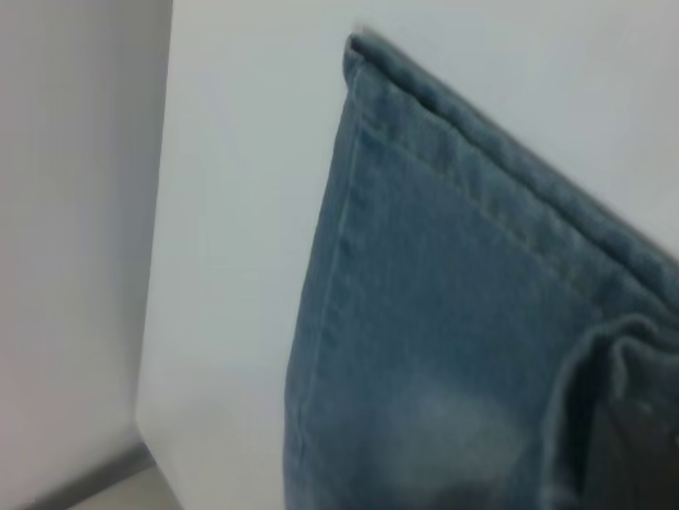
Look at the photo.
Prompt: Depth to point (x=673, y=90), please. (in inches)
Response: 5.6

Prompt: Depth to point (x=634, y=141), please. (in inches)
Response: 6.1

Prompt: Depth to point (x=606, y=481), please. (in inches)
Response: 4.5

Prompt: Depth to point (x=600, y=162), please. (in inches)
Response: 6.5

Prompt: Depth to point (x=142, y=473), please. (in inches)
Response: 36.4

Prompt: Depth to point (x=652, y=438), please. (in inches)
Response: 4.3

